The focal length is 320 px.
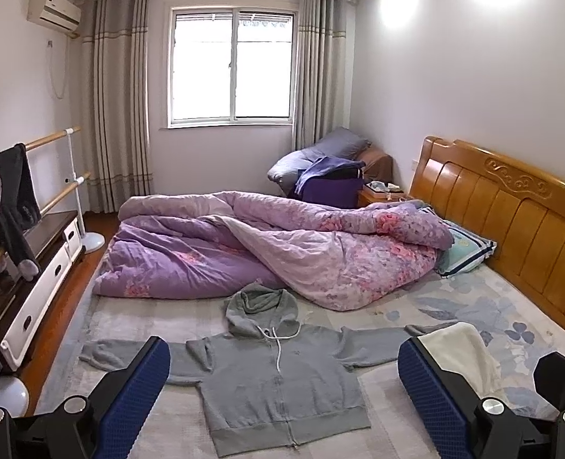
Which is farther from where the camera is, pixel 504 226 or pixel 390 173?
pixel 390 173

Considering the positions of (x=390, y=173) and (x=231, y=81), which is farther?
(x=231, y=81)

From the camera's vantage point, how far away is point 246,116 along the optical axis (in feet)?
11.97

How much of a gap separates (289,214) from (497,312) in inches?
46.49

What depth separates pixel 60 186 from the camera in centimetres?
261.1

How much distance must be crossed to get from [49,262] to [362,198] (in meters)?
2.59

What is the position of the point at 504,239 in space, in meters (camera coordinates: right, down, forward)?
(1.244, 0.027, 1.452)

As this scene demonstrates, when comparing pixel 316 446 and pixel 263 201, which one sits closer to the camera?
pixel 316 446

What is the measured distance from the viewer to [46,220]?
2.16 m

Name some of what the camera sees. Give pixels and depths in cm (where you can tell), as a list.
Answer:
- floral bedsheet (505,304): 122.6 cm
- folded cream-white garment (464,350): 78.9 cm
- wooden rail rack (61,196): 208.8 cm
- dark jacket (0,201)
- wooden headboard (536,237): 123.4 cm
- hood (258,309): 116.6 cm

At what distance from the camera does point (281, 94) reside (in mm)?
3630

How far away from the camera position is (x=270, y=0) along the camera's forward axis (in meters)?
3.12

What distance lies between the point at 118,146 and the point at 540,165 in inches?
149.93

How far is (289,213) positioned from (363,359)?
93.9 cm

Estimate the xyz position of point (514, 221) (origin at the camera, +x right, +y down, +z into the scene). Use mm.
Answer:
(1273, -72, 1395)

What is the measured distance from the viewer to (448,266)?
1.50 metres

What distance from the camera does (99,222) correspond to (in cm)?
317.9

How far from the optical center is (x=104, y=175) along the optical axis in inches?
126.33
